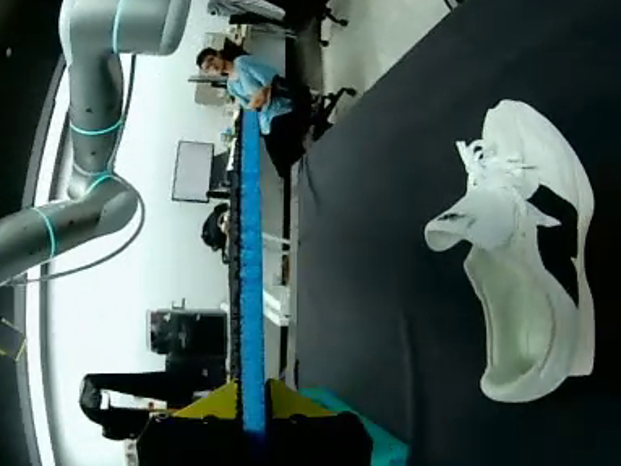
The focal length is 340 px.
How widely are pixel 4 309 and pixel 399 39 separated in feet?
12.465

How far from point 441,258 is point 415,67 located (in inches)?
12.68

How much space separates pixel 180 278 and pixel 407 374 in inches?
114.00

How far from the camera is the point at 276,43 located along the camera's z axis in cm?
385.2

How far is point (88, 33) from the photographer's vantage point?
0.323m

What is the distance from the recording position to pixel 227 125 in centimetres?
307.0

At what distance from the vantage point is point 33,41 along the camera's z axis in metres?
2.310

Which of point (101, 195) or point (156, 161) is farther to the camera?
point (156, 161)

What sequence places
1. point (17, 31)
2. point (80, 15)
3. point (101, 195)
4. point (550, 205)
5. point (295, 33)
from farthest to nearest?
1. point (295, 33)
2. point (17, 31)
3. point (101, 195)
4. point (80, 15)
5. point (550, 205)

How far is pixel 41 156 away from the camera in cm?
237.8

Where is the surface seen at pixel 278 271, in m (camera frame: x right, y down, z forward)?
(-0.320, 0.387, 3.387)

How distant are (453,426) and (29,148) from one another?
354.3cm

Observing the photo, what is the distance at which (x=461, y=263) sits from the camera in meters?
0.421

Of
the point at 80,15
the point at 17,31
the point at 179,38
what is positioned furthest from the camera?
the point at 17,31

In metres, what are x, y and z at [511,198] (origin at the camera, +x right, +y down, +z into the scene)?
(0.170, -0.030, 0.252)

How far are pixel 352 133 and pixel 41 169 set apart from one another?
3021mm

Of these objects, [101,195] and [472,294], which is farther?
[101,195]

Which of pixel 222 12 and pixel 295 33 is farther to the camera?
pixel 295 33

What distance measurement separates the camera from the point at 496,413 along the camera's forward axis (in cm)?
31.8

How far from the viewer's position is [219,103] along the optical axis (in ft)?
10.936

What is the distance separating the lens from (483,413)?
0.337m

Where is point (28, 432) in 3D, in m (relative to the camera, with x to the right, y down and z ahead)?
(-2.546, 1.868, 1.953)

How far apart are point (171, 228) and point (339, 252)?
2681 millimetres
